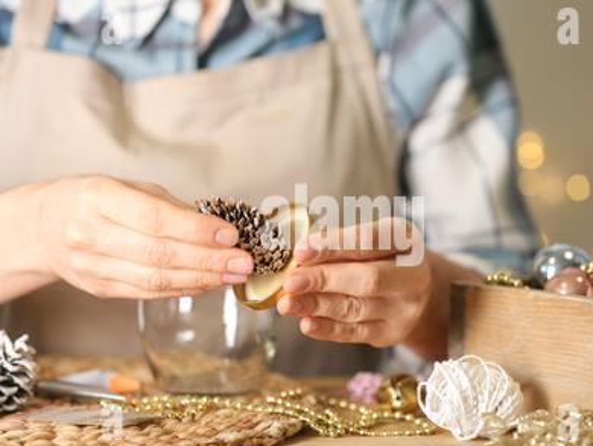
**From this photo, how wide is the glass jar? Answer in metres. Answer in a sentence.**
Width-wise, the glass jar comes in at 0.10 metres.

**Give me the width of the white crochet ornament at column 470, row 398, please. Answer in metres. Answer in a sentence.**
The real width of the white crochet ornament at column 470, row 398 is roughly 0.07 metres.

